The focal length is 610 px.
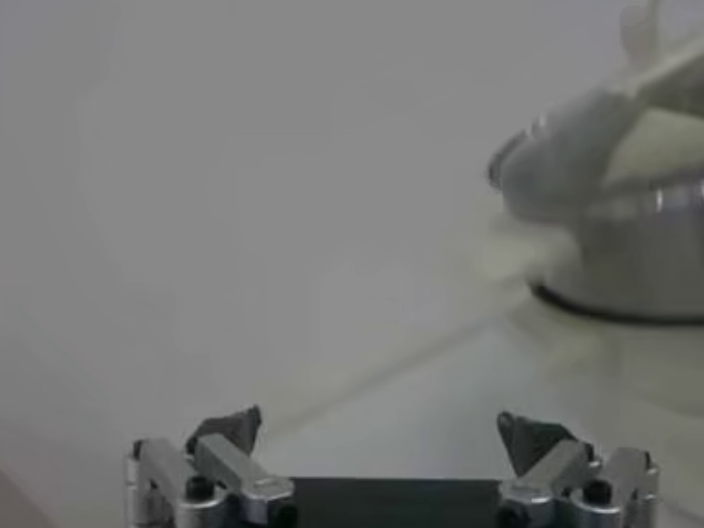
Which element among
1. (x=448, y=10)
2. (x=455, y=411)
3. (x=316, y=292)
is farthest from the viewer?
(x=316, y=292)

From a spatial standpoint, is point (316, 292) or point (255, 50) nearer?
point (255, 50)

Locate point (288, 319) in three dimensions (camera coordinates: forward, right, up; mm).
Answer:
(654, -68, -61)

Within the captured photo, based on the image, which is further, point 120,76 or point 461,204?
point 461,204

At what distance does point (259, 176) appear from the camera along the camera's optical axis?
61.4 cm

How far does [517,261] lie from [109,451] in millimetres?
566

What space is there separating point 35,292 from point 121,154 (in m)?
0.172

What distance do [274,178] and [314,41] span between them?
0.455ft

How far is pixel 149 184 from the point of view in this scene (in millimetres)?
608

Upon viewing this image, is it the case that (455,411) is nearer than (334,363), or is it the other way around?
(455,411)

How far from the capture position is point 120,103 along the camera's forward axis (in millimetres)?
586

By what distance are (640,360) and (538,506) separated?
7.08 inches

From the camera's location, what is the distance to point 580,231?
10.78 inches

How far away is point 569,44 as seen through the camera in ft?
1.986

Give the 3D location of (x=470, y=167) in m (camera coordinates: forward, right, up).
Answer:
(0.628, 0.123, 0.100)

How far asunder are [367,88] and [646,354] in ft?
1.317

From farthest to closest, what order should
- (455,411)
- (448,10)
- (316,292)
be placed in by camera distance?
1. (316,292)
2. (448,10)
3. (455,411)

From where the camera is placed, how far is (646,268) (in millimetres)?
258

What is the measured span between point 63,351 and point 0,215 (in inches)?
6.02

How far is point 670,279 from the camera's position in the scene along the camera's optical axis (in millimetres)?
253

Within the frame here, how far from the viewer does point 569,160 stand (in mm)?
413

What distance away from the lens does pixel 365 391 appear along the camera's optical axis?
0.644 m

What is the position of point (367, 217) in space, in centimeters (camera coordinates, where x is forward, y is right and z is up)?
(63.3, 1.6, 4.9)
